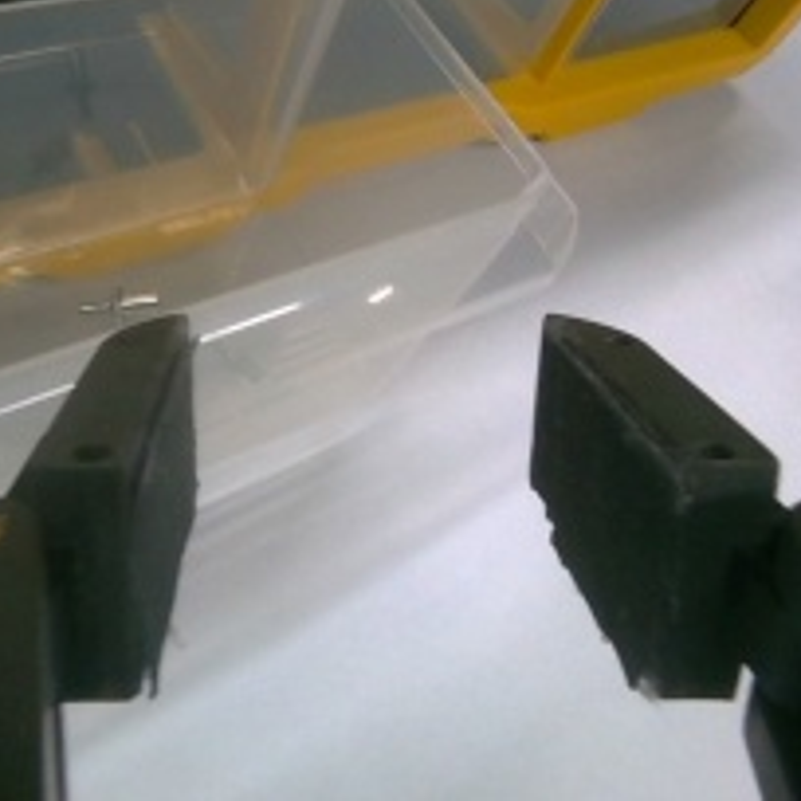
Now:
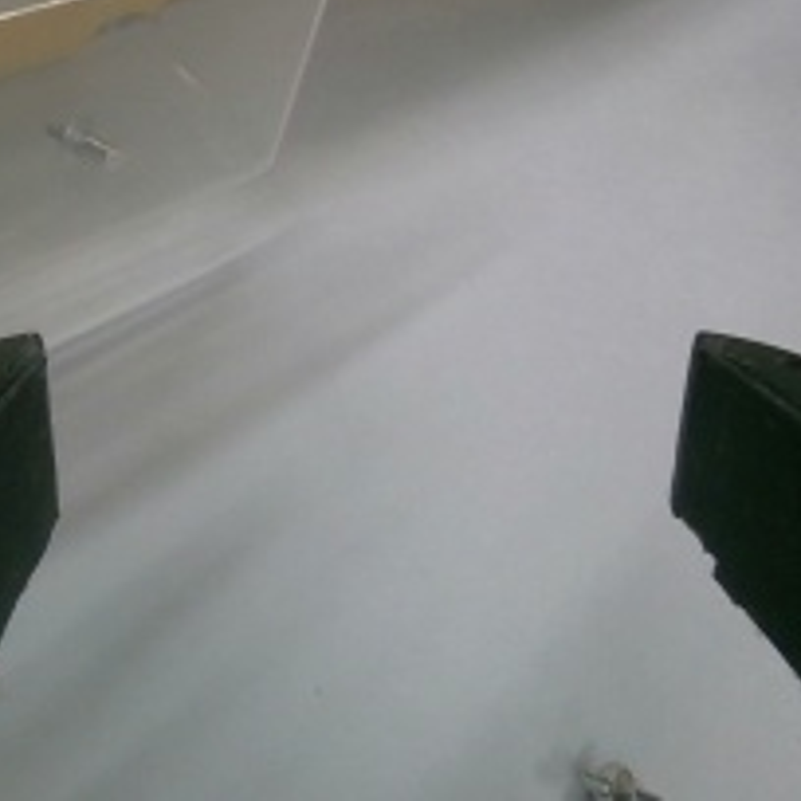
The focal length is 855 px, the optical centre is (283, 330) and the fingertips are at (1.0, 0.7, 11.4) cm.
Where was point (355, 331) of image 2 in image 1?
[431, 522]
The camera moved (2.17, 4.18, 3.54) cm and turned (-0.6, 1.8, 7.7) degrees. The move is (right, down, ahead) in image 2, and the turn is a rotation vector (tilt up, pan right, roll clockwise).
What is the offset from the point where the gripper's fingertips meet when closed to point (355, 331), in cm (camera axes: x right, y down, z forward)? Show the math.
In image 1: (431, 522)
Lens distortion: small
Without the rotation = (431, 522) rotated by (0.6, -1.8, -7.7) degrees = (427, 492)
Parallax in y = 492 − 331 = 161 px
Pixels from centre = 492 − 330 = 162 px
Depth = (focal length × move down − pixels from centre × move ahead) ÷ parallax = (855 × 4.18 − 162 × 3.54) ÷ 161 = (3573.9 − 573.48) ÷ 161 = 3000.42 ÷ 161 = 18.6 cm
Right of the camera = (x − centre x) × depth ÷ focal length = (355 − 283) × 18.6 ÷ 855 = 1.6 cm
Down from the camera = (y − centre y) × depth ÷ focal length = (331 − 330) × 18.6 ÷ 855 = 0.0 cm
Offset = (right, down, depth) − fingertips = (1.6, 0.0, 18.6) − (1.0, 0.7, 11.4) = (0.6, -0.7, 7.2) cm
Between the fingers? no
